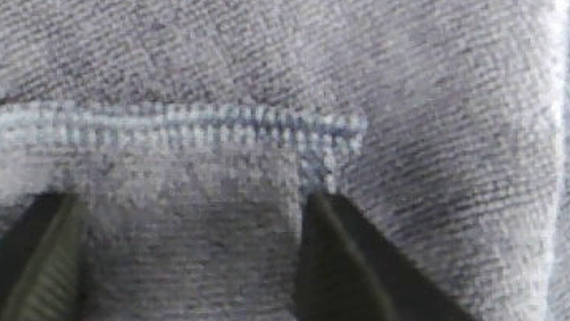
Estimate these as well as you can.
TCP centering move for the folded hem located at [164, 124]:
left 0.2 inches, up 0.7 inches
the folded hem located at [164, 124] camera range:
4.9 inches
